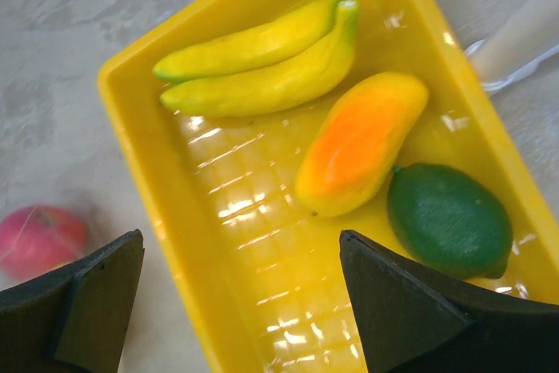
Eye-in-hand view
Q1. A horizontal line sweeps down the photo from the top edge. Which of the red fruit at (40, 236) or the mango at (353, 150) does it touch first?
A1. the mango

Q2. Suppose the mango stays put and the gripper edges right from the camera's view. Does the gap between them shrink?
A2. yes

Q3. Suppose the picture is drawn on a screen starting at its top row. Which shows up first, the mango or the red fruit at (40, 236)?
A3. the mango

Q4. On a mirror-reversed display of this view, which side of the red fruit at (40, 236) would the mango show up on, right or left?
A4. left

Q5. After turning this image 90 degrees to the left, is the red fruit at (40, 236) in the bottom or top half?
A5. bottom

